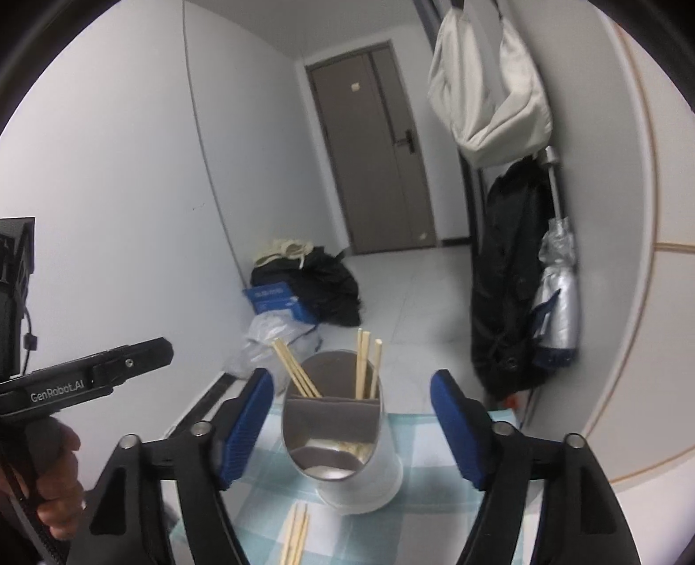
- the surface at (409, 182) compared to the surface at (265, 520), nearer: The surface at (265, 520)
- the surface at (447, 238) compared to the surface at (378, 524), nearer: The surface at (378, 524)
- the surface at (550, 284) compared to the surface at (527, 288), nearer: The surface at (550, 284)
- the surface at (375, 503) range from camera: 23.5 cm
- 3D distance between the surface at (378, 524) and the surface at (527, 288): 39.8 cm
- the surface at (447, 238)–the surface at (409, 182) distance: 61.5 cm
